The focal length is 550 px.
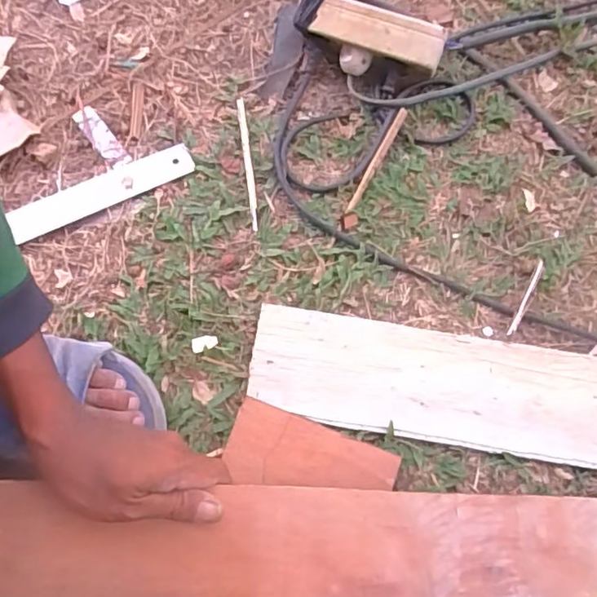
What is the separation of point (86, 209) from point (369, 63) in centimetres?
33.3

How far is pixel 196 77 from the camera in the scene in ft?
2.02

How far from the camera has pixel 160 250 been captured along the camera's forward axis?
0.56 metres

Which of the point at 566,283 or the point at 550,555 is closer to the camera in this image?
the point at 550,555

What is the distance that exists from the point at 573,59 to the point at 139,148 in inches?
19.25

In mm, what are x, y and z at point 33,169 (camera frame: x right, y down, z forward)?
(-279, -136, 584)

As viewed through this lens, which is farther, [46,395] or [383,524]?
[383,524]

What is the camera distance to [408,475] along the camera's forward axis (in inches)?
18.83

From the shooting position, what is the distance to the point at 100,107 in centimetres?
60.6

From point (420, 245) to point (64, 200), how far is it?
0.36 m

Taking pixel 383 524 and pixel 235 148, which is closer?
pixel 383 524

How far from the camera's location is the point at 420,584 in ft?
1.38

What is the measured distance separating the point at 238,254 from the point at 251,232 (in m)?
0.03

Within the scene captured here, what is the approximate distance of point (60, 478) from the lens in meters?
0.39

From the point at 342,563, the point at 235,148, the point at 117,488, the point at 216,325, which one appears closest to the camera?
the point at 117,488

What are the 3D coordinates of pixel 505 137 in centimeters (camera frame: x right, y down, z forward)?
(22.1, -17.2, 59.1)

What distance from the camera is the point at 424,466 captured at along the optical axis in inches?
18.86

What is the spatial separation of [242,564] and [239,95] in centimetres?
46.1

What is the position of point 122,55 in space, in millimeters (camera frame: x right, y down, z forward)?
(-199, -274, 626)

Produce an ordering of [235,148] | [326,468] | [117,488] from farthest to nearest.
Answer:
[235,148] > [326,468] > [117,488]

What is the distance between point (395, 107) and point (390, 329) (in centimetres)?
24.0

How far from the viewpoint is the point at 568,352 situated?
512 mm

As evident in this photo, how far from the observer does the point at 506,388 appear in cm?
49.5
